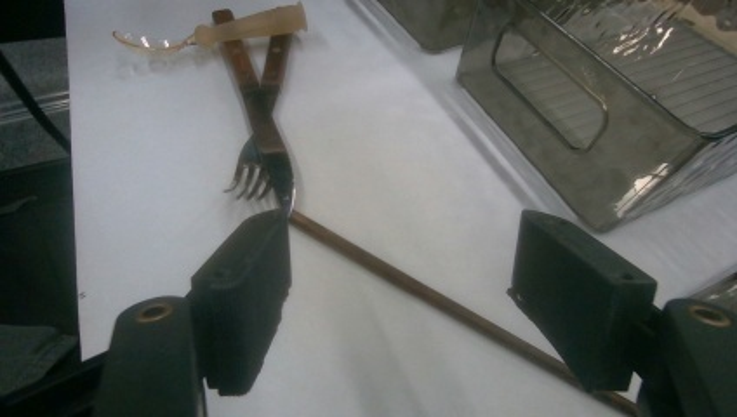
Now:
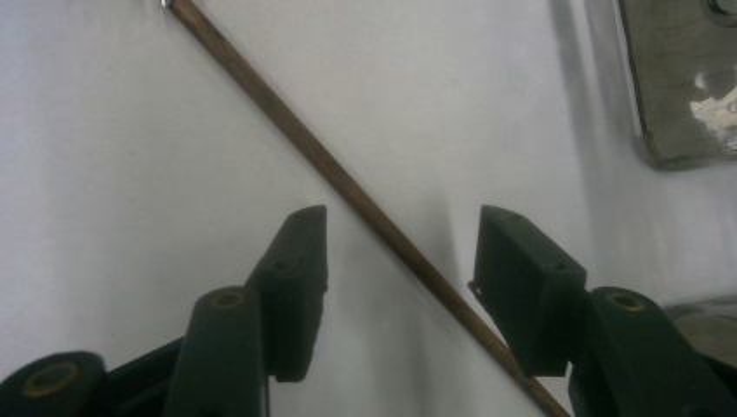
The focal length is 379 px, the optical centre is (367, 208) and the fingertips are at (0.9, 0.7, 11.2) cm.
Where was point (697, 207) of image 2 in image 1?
[634, 249]
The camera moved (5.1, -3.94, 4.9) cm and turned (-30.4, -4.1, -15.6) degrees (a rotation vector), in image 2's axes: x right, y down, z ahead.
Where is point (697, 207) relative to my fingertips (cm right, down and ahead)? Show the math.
Same point in image 1: (634, 249)
Lens distortion: small
Without the rotation = (634, 249) rotated by (30.4, 4.1, 15.6) degrees = (693, 123)
Parallax in y = 123 - 207 = -84 px
Pixels from centre = 123 - 208 = -85 px
Depth = (focal length · move down - pixels from centre · move ahead) / parallax = (379 · (-3.94) - (-85) · 4.9) / (-84) = (-1493.26 - (-416.5)) / (-84) = -1076.76 / (-84) = 12.8 cm
Right of the camera = (x - centre x) · depth / focal length = (697 - 367) · 12.8 / 379 = 11.1 cm
Down from the camera = (y - centre y) · depth / focal length = (207 - 208) · 12.8 / 379 = 0.0 cm
From the fingertips = (right, down, depth) - fingertips = (11.1, 0.0, 12.8) - (0.9, 0.7, 11.2) = (10.2, -0.7, 1.6) cm
Would the fingertips close on that exact spot? no
